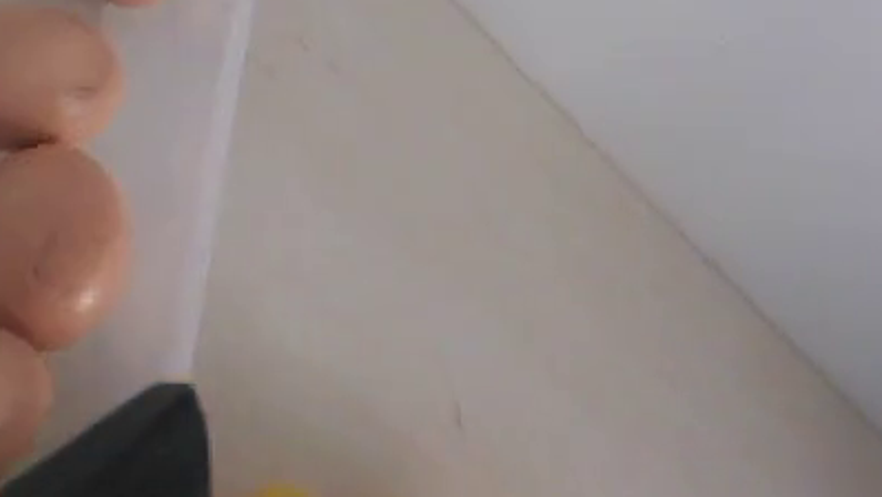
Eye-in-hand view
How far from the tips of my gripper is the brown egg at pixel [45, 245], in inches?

9.1 inches

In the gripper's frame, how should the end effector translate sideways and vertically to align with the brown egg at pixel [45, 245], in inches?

left: 5.8 inches; down: 2.0 inches

